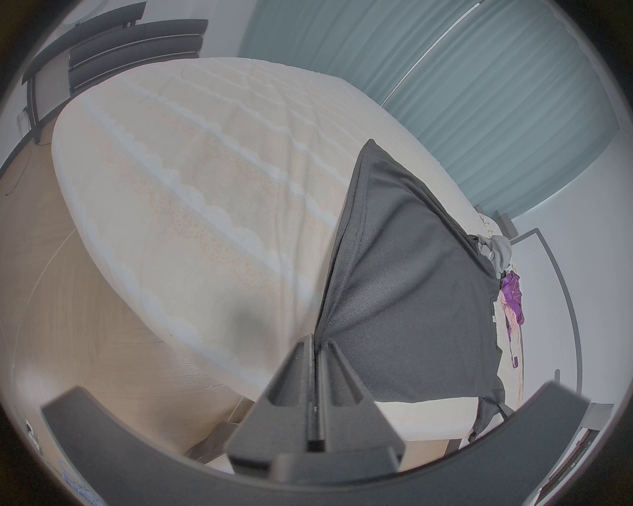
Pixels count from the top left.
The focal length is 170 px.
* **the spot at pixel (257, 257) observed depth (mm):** 120
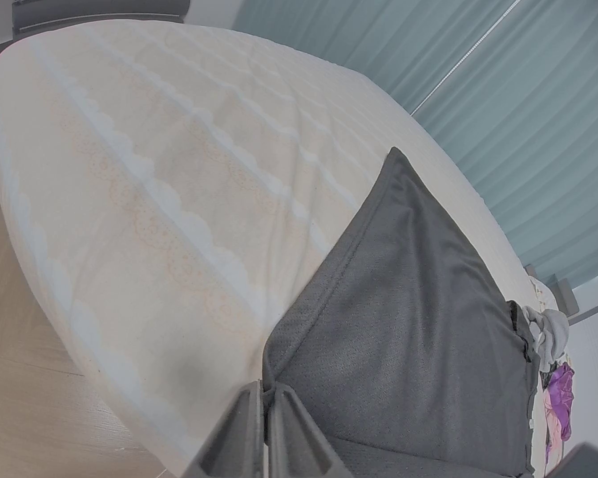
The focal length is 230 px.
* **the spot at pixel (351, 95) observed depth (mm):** 540
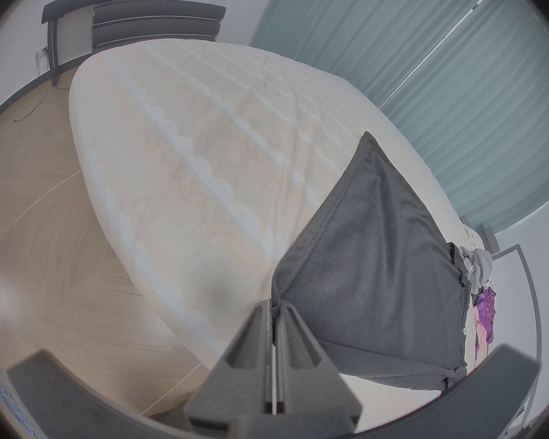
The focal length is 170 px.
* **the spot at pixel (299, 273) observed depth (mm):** 118
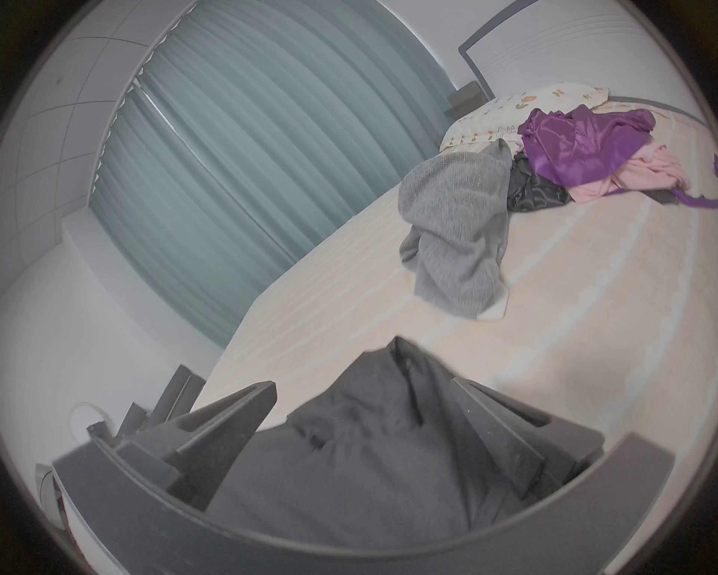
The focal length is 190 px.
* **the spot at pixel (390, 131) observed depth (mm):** 1035
